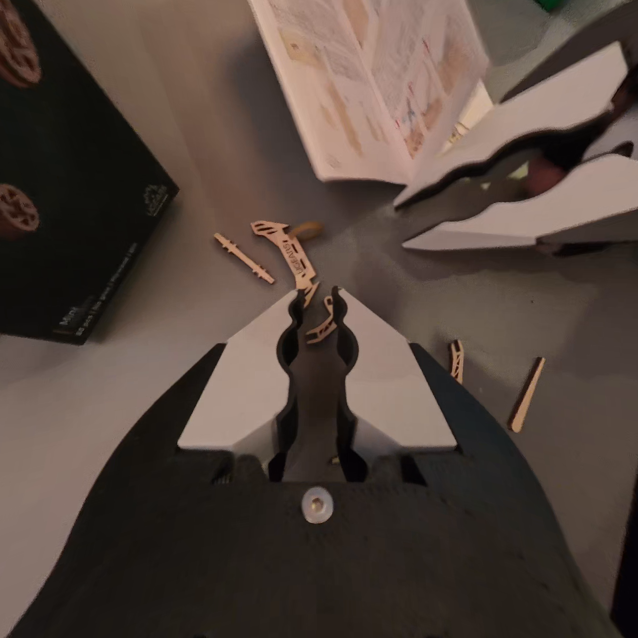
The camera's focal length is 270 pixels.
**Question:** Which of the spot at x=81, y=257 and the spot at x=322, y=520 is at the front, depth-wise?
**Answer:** the spot at x=322, y=520

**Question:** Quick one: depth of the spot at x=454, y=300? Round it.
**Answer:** 0.18 metres

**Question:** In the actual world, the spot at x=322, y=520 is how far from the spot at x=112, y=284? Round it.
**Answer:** 0.14 metres

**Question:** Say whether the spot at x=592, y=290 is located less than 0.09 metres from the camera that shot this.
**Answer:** no

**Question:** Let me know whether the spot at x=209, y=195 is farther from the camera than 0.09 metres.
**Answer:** yes

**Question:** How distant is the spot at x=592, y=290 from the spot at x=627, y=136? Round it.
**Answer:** 0.12 metres

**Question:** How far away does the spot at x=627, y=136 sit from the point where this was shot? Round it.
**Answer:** 0.12 metres

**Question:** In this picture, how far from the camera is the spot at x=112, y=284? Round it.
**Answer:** 0.13 metres

